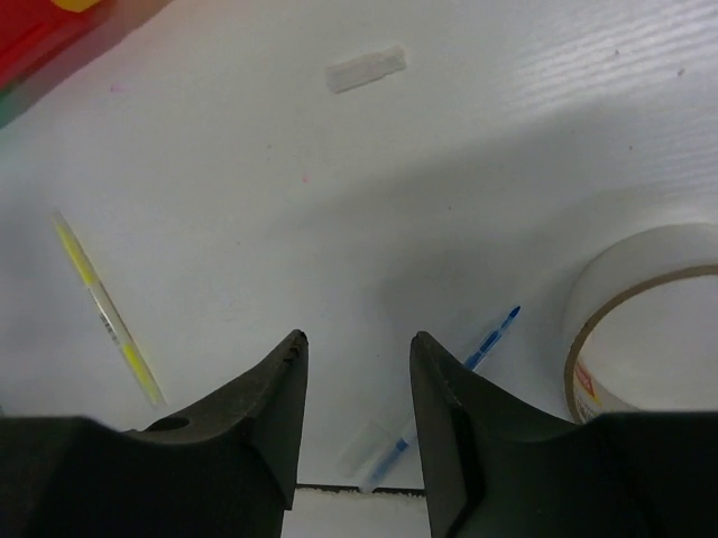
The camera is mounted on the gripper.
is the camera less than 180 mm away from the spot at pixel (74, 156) No
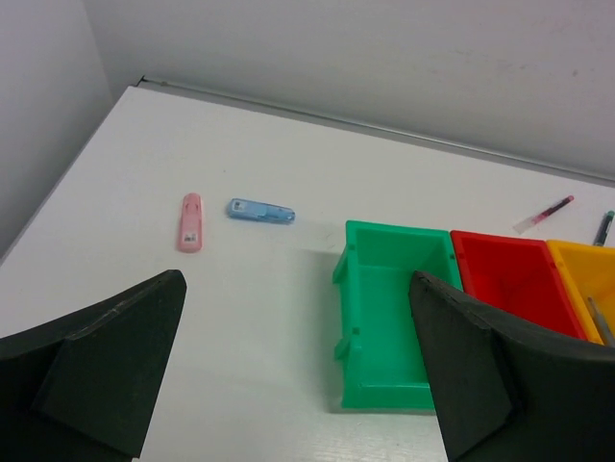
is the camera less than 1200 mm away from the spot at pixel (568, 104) Yes
